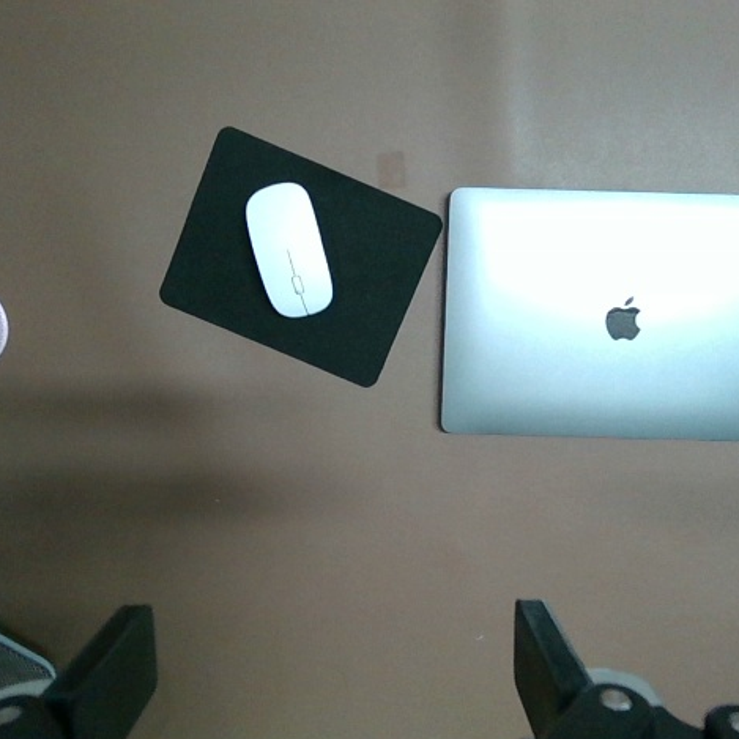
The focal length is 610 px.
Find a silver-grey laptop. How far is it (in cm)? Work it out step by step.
Location: (612, 314)
Endpoints: (622, 435), (628, 193)
Apparent size = sqrt((628 - 622)**2 + (435 - 193)**2) = 242 px
Actual size ~ 20.8 cm
Distance = focal length * actual size / apparent size = 610 * 20.8 / 242 = 52.4 cm
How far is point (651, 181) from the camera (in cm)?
51.2
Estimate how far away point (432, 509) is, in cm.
56.1
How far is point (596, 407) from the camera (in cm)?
53.5
